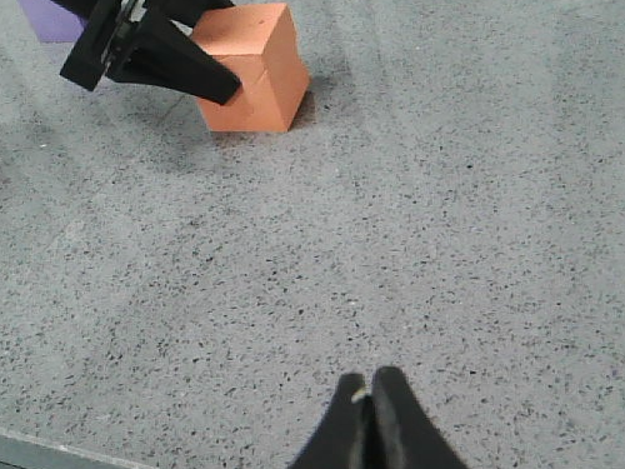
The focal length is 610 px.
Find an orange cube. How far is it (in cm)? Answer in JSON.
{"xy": [251, 39], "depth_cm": 39.5}
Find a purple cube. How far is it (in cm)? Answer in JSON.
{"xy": [56, 25], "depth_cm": 58.4}
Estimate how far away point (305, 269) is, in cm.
32.9
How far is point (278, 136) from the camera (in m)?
0.42
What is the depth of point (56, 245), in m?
0.37
